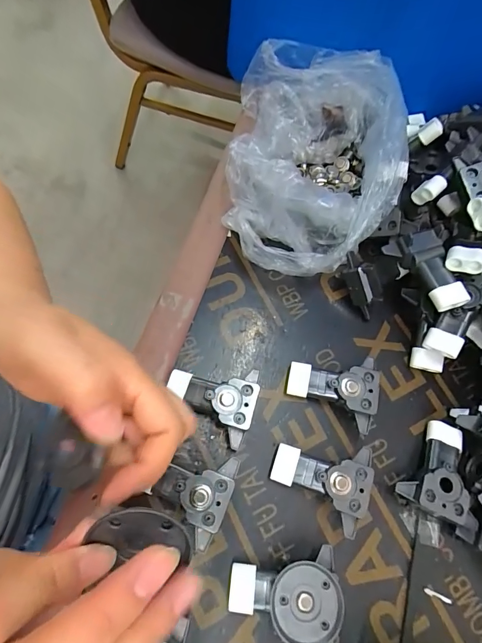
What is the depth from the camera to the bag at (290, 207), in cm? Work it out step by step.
Opposite edges: (303, 44), (303, 277)
True span parallel to the image plane ≈ 20.5 cm
Span in the image = 277 − 44 = 233 px
Focal length ≈ 370 px
Depth = focal length × true span / span in the image = 370 × 20.5 / 233 = 32.6 cm
